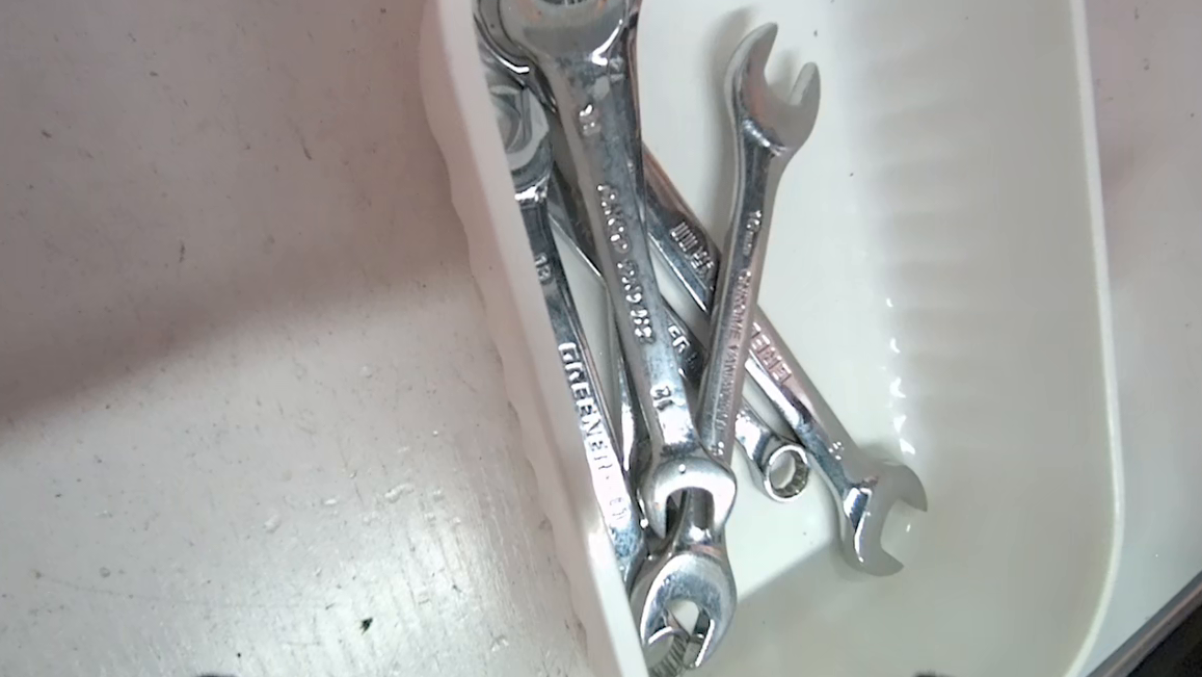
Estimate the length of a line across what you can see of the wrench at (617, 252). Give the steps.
Physical size ≈ 12.8 cm
Endpoints: (562, 3), (673, 500)
Size in pixels = √((673 - 562)² + (500 - 3)²) = 509 px
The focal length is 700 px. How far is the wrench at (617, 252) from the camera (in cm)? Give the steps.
Depth = focal length × physical size / size in pixels = 700 × 12.8 / 509 = 17.6 cm
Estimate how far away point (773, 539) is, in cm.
23.3
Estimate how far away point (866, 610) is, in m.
0.241
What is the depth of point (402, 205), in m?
0.171
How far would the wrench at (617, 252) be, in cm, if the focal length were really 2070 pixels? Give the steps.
Depth = focal length × physical size / size in pixels = 2070 × 12.8 / 509 = 52.1 cm
